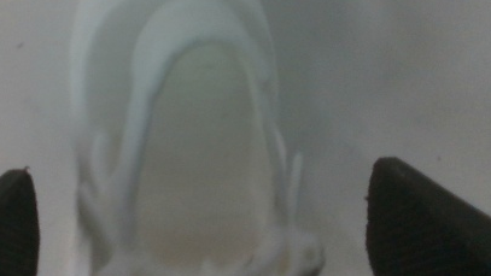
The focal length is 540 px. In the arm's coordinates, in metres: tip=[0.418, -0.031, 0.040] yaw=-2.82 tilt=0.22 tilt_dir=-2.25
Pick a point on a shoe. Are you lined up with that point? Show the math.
Shoe: pixel (185, 89)
Where the gripper would land: (189, 160)
Gap right in the picture ≈ 0.000 m
Gap up in the picture ≈ 0.019 m
Picture right, in the arm's axes = (cos(yaw), sin(yaw)) = (cos(-2.82), sin(-2.82)) = (-0.949, -0.316)
Picture up, in the arm's axes = (-sin(yaw), cos(yaw)) = (0.316, -0.949)
Move = gap right · picture right + gap up · picture up = 0.000 · (-0.949, -0.316) + 0.019 · (0.316, -0.949) = (0.006, -0.018) m
New position = tip + move = (0.418, -0.031) + (0.006, -0.018) = (0.424, -0.049) m
Length of the move = √(0.006² + (-0.018)²) = 0.019 m
Lined up (within 0.02 m)? 0.019 < 0.02, so yes
